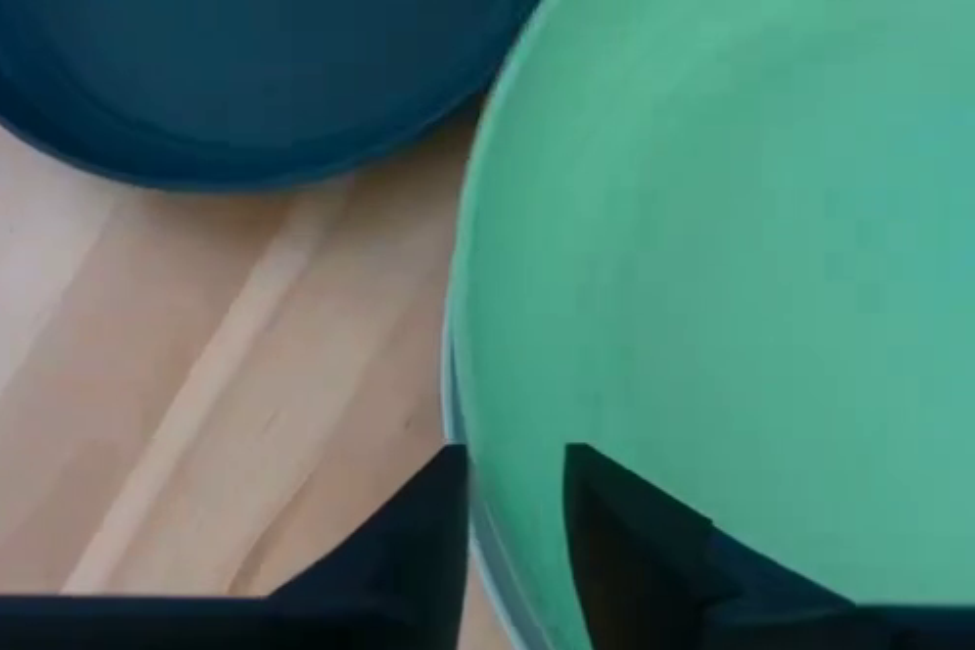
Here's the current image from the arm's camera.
- Compute the lateral displacement of the large light green plate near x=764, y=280 from the center of the fingertips.
(a) 0.07 metres to the left
(b) 0.07 metres to the right
- b
- Robot, how far up or down in your own frame do you need to shift to line up with the large light green plate? Roughly is fine.
- 0.02 metres up.
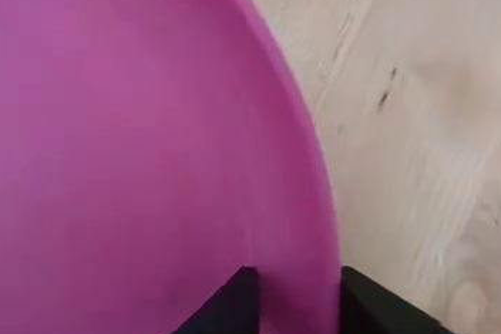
- Compute the lateral displacement of the pink plate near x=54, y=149 from the center of the fingertips.
(a) 0.05 metres to the left
(b) 0.05 metres to the right
- a
- Robot, how far up or down in your own frame do you need to shift to line up with the pink plate?
(a) 0.03 metres up
(b) 0.03 metres down
- a
